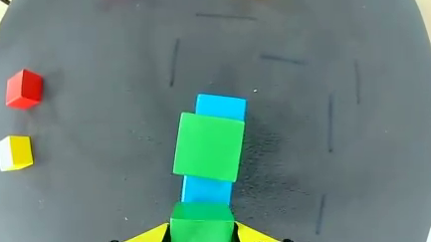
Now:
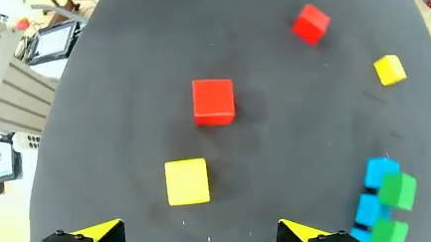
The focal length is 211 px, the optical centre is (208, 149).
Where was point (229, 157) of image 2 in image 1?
[41, 131]
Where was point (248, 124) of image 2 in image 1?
[52, 99]
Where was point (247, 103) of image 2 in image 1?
[52, 80]
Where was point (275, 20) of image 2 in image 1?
out of view
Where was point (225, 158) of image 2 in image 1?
[39, 132]
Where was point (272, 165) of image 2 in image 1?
[67, 131]
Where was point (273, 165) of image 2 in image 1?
[68, 131]
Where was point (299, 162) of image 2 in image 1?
[89, 123]
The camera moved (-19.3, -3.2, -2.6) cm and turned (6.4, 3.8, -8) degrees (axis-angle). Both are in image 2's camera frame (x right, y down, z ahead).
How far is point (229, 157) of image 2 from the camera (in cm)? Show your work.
Match in image 1: (41, 131)
Lens distortion: too large to triangulate
Depth: about 18.0 cm
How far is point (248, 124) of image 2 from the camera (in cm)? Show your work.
Match in image 1: (52, 99)
Lens distortion: too large to triangulate
Depth: about 18.3 cm
